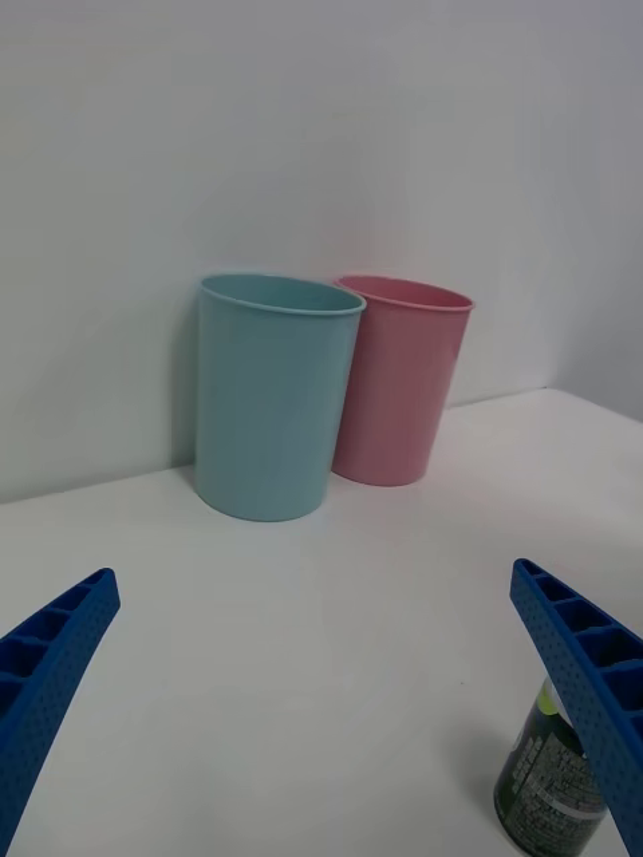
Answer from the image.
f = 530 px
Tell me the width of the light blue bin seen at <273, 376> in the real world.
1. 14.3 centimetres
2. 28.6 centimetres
1.
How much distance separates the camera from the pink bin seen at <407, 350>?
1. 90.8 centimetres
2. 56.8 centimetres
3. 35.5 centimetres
2.
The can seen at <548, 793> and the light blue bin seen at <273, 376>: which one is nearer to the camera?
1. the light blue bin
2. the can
2.
